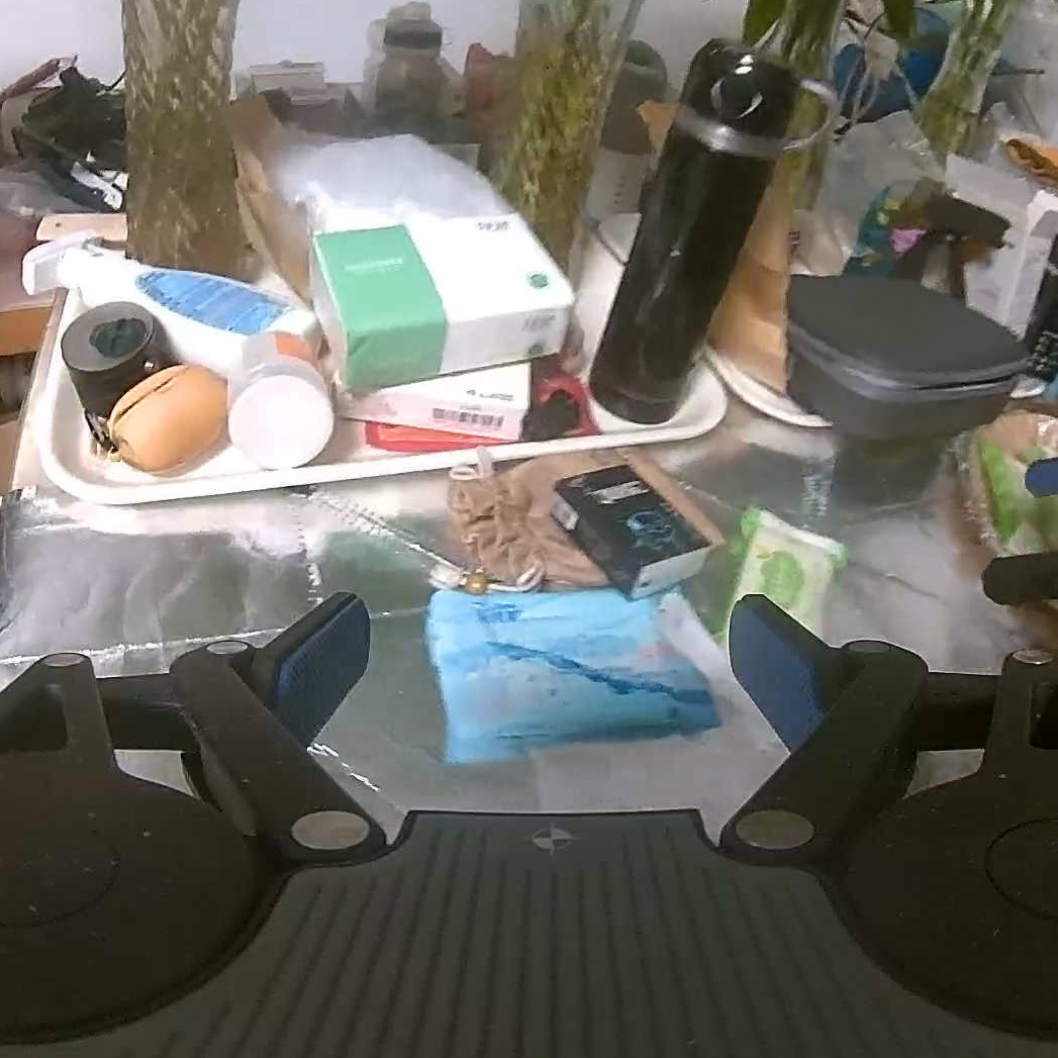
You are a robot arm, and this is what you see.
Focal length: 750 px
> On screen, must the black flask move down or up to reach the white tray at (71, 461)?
Down
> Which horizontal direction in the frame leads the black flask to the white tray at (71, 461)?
Left
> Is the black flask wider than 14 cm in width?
No
